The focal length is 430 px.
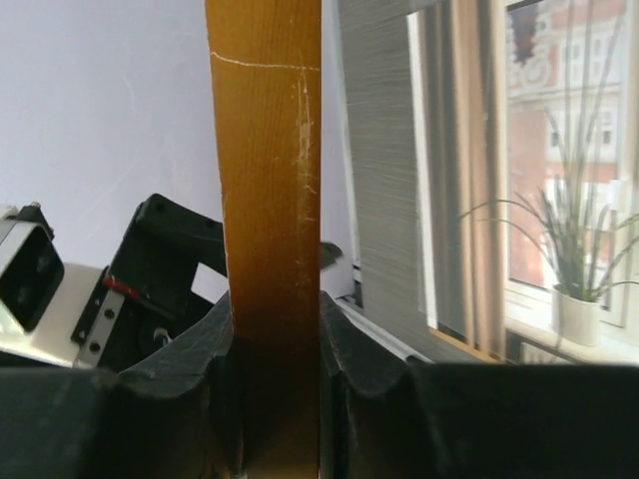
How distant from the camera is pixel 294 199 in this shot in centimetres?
8.4

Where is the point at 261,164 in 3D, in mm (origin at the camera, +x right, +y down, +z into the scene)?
(-11, -14, 81)

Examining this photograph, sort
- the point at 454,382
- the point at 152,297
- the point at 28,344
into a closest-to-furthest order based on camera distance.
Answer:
the point at 454,382, the point at 28,344, the point at 152,297

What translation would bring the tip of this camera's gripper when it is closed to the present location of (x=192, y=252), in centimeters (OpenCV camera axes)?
(-6.6, -1.1, 11.7)

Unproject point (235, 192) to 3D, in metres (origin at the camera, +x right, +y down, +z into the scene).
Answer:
(-0.016, -0.009, 0.083)

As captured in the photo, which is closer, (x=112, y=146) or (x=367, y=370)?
(x=367, y=370)

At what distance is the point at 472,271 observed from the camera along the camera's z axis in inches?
20.31

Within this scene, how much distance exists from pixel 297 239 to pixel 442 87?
0.46 m

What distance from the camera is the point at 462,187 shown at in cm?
49.8

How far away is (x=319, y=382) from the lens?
0.10 meters

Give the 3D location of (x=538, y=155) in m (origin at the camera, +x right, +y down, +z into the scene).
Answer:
(0.200, -0.077, 0.409)

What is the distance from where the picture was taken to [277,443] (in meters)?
0.11

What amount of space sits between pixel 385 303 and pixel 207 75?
0.45 m

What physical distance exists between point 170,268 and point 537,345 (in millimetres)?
388

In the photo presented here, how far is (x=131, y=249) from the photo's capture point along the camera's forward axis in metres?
0.24

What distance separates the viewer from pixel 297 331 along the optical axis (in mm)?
95

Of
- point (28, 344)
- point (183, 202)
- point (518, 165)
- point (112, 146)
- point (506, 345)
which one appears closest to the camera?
point (28, 344)

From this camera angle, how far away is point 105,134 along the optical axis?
0.58 m

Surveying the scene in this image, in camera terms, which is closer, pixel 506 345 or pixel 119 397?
pixel 119 397

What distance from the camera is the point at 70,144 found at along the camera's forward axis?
0.56 meters

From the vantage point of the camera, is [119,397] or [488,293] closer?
[119,397]

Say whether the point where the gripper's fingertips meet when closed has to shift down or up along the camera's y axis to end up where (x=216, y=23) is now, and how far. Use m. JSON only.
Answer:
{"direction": "up", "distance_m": 0.057}

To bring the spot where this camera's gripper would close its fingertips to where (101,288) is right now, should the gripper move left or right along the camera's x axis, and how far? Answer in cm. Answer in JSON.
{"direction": "left", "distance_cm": 10.8}

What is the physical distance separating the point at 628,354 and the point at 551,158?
0.18 m

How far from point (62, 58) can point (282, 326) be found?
0.60 meters

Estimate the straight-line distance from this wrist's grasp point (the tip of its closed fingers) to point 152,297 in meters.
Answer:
0.12

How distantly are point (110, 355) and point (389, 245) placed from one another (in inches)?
19.03
